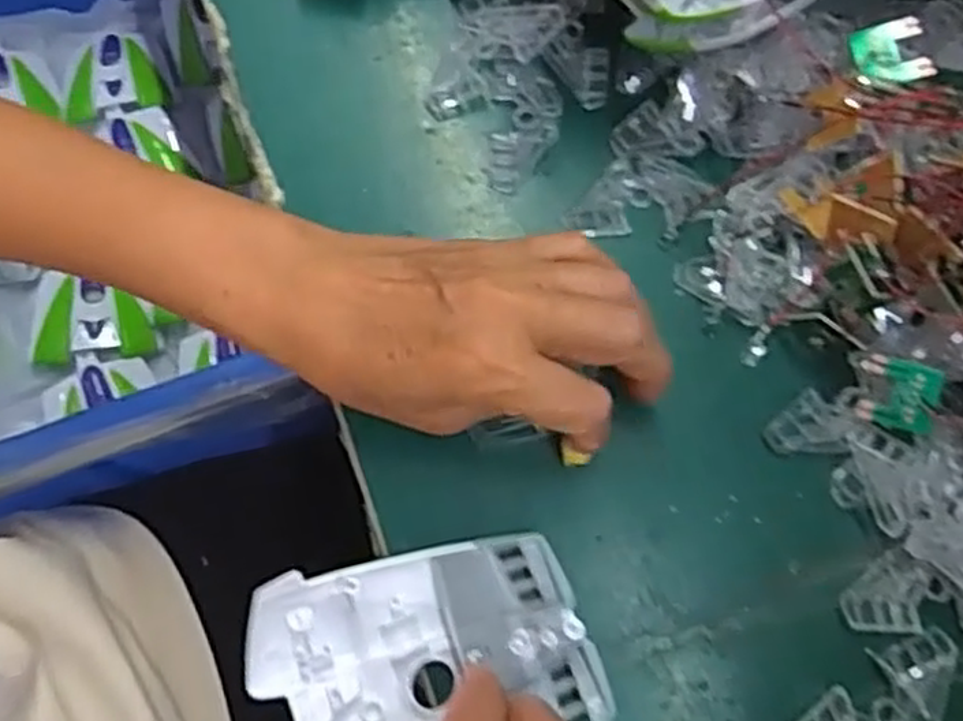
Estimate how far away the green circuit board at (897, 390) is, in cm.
33.1
